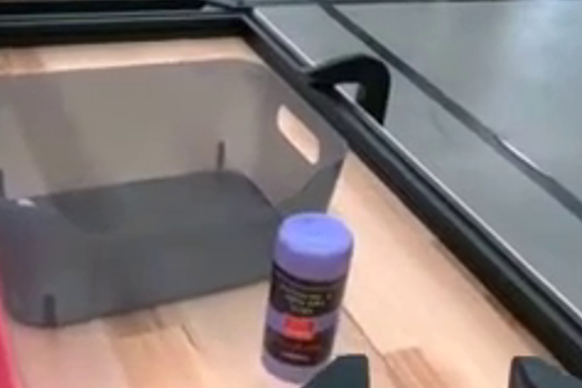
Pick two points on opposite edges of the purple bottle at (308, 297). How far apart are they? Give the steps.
Actual size ≈ 3.0 cm
Endpoints: (271, 292), (339, 302)
Size in the image = √((339 - 271)² + (302 - 292)²) = 69 px
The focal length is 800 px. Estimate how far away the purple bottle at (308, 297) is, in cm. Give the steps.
Depth = focal length · actual size / size in the image = 800 · 3.0 / 69 = 34.8 cm
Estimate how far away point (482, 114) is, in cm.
283.9
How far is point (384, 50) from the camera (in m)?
3.151
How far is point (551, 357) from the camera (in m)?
0.464
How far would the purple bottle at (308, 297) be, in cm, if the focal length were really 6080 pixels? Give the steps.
Depth = focal length · actual size / size in the image = 6080 · 3.0 / 69 = 264.3 cm
